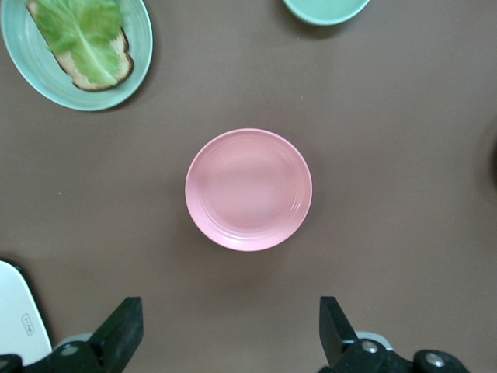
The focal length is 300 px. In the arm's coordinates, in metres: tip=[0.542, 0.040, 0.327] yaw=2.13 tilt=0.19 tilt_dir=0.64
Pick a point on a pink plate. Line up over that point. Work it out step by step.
Pink plate: at (249, 186)
Spot straight below the gripper: (240, 171)
Offset right in the picture ≈ 0.014 m
Offset up in the picture ≈ -0.025 m
Picture right, in the arm's axes = (cos(yaw), sin(yaw)) = (cos(2.13), sin(2.13)) = (-0.531, 0.848)
Picture up, in the arm's axes = (-sin(yaw), cos(yaw)) = (-0.848, -0.531)
Move = offset right × picture right + offset up × picture up = 0.014 × (-0.531, 0.848) + (-0.025) × (-0.848, -0.531) = (0.014, 0.025) m
Goal = tip + move = (0.542, 0.040) + (0.014, 0.025) = (0.556, 0.065) m
Length of the move = √(0.014² + 0.025²) = 0.029 m
Already lined up (within 0.02 m)? 0.029 ≥ 0.02, so no
